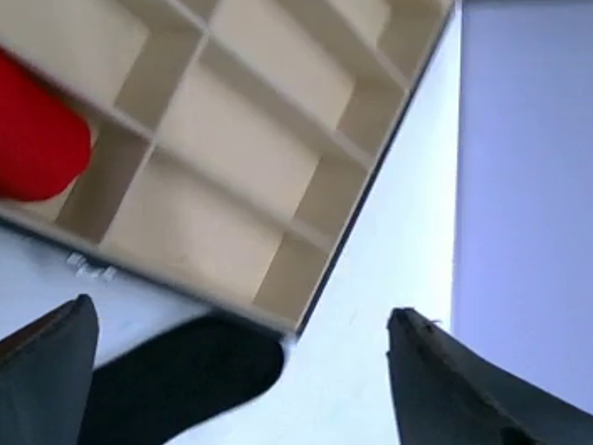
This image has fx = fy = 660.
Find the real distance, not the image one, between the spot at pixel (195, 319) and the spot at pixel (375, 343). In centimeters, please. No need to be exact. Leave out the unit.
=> 22
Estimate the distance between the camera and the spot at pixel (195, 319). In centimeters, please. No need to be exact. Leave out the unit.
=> 42
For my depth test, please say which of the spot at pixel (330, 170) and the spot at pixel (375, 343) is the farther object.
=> spot at pixel (375, 343)
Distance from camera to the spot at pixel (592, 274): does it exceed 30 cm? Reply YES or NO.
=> YES
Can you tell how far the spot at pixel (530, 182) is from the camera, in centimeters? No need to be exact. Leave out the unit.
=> 55
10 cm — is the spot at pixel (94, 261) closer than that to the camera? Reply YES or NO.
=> NO
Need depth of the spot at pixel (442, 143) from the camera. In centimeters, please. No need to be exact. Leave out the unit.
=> 57
